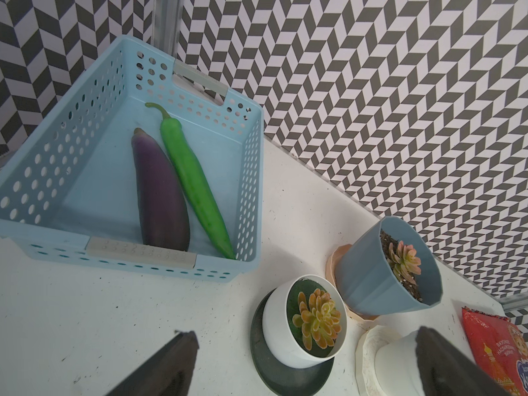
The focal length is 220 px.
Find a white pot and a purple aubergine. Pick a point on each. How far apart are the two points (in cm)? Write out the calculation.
White pot: pixel (283, 345), depth ≈ 25.3 cm
Purple aubergine: pixel (164, 221), depth ≈ 27.2 cm
Gap across the image ≈ 19.6 cm
Depth gap = 27.2 − 25.3 = 1.9 cm
Total distance = √(gap across the image² + depth gap²) = √(19.6² + 1.9²) = 19.7 cm
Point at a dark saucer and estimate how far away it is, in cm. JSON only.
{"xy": [285, 380], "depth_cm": 28.3}
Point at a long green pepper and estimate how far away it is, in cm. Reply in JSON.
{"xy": [184, 160], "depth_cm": 34.3}
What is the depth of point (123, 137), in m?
0.34
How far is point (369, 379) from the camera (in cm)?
33.8
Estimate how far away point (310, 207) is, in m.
0.50
